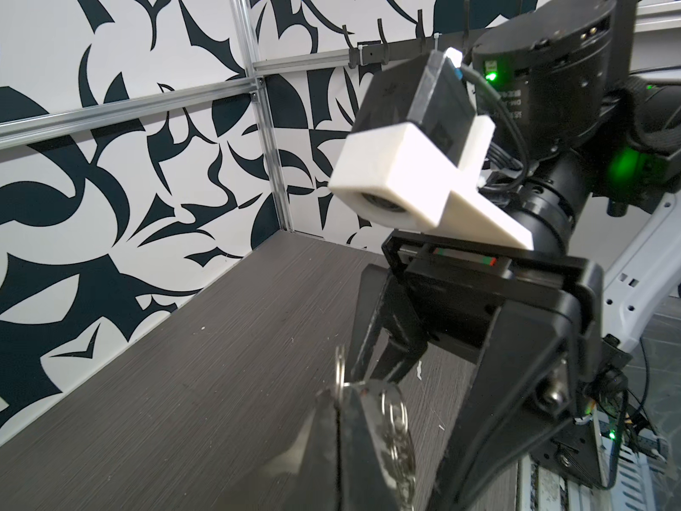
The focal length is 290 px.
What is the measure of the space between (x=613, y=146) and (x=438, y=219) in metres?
0.16

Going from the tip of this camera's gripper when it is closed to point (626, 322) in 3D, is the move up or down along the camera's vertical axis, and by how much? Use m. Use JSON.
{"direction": "down", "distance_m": 0.023}

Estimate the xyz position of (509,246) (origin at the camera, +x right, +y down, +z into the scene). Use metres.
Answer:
(0.075, -0.004, 0.127)

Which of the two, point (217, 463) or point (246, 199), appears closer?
point (217, 463)

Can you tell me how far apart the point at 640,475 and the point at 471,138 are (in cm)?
50.2

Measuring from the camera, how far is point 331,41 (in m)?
0.64

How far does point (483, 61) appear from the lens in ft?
0.46

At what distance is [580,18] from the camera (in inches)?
4.66

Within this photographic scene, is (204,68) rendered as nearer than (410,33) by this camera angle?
No

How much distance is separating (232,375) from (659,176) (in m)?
0.58

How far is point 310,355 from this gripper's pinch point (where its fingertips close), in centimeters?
47.4

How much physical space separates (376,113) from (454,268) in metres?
0.08

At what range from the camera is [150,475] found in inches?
16.33

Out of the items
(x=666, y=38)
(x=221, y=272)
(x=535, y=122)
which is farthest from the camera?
(x=221, y=272)

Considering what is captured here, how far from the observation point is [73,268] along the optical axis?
532 mm

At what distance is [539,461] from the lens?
0.38m

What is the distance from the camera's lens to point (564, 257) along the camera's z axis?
0.374 ft

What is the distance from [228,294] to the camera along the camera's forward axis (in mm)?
717

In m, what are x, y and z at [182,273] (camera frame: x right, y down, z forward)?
(-0.399, 0.040, 0.719)

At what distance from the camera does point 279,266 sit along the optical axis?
2.597ft

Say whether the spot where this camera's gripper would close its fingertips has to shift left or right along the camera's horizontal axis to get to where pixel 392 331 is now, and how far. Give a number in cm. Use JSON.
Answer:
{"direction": "right", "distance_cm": 3.3}

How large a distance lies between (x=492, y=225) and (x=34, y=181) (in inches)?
26.56

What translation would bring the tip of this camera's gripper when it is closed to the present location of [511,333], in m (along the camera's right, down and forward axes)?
(0.065, -0.021, 0.010)

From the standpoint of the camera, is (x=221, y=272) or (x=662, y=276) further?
(x=221, y=272)

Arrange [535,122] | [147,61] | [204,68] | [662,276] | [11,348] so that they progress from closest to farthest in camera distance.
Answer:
[535,122] → [662,276] → [11,348] → [147,61] → [204,68]

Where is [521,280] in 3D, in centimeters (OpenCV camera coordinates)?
(7.3, 0.9, 11.6)

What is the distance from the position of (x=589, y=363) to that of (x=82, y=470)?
0.63 metres
